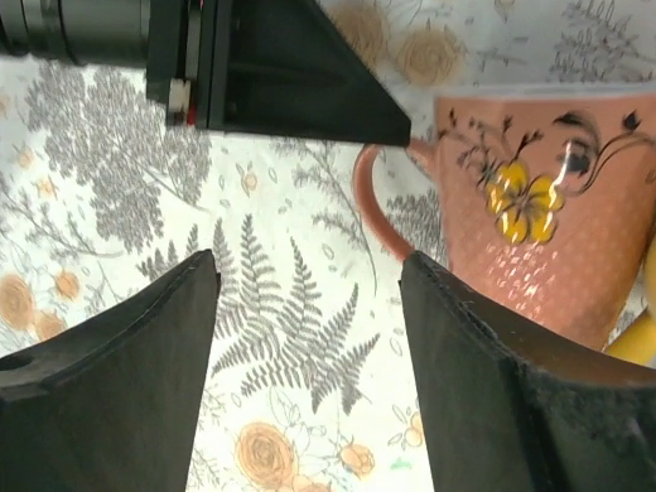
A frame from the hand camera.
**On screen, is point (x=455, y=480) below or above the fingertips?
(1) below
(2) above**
(1) below

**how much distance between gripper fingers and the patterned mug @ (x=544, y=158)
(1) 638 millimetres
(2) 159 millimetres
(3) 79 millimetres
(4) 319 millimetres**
(3) 79 millimetres

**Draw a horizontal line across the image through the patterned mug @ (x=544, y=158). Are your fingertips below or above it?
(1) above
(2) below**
(2) below

